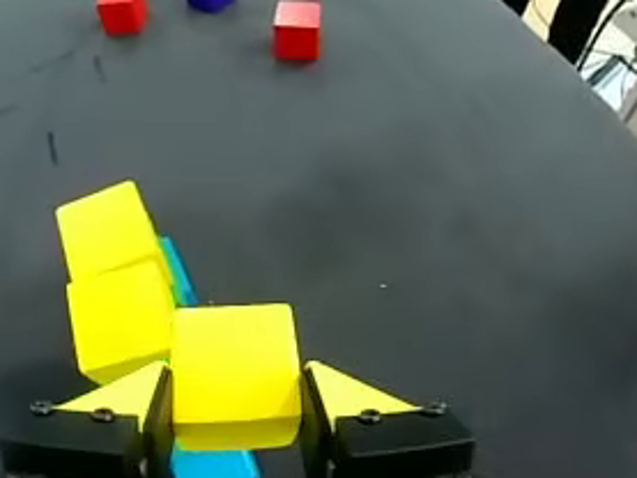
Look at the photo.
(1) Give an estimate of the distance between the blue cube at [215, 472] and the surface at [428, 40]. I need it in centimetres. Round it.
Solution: 32cm.
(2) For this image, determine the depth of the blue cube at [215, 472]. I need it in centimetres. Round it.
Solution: 17cm.
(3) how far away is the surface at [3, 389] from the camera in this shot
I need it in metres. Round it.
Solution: 0.20m.
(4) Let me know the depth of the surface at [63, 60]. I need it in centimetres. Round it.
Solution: 31cm.
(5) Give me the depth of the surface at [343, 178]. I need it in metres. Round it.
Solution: 0.27m.
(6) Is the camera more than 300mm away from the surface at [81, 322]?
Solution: No.
